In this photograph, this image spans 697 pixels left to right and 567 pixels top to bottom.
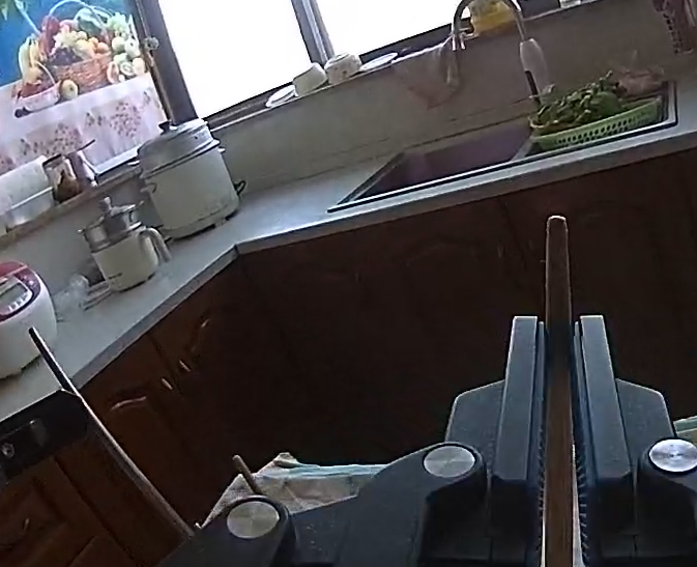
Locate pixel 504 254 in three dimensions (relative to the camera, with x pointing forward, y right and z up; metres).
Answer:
(1.276, 0.318, 0.058)

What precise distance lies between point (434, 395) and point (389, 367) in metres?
0.13

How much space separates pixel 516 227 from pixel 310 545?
1.22 m

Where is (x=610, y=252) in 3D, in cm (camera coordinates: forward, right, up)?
(117.1, 50.8, 5.4)

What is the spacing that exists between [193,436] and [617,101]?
1183mm

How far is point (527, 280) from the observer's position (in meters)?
1.28

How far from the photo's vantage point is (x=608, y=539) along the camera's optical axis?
0.07 meters

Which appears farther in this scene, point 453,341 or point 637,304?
point 453,341

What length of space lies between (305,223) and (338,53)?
0.84 metres

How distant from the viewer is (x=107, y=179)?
76.69 inches

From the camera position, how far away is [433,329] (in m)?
1.45

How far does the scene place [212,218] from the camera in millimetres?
1900

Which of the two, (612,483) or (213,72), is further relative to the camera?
(213,72)

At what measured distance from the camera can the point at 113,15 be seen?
2.17 meters

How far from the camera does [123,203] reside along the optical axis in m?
2.00

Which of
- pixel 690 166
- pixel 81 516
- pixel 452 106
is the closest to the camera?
pixel 690 166

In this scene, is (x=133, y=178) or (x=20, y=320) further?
(x=133, y=178)

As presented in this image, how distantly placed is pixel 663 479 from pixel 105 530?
1.30 meters

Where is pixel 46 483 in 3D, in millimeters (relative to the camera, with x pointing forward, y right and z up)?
(1069, -591, -384)

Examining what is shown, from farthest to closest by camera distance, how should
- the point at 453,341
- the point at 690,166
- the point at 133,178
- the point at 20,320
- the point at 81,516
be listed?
the point at 133,178
the point at 453,341
the point at 20,320
the point at 81,516
the point at 690,166

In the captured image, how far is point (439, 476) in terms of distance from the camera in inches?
3.20

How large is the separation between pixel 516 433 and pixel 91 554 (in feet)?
4.16

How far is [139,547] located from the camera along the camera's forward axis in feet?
3.94
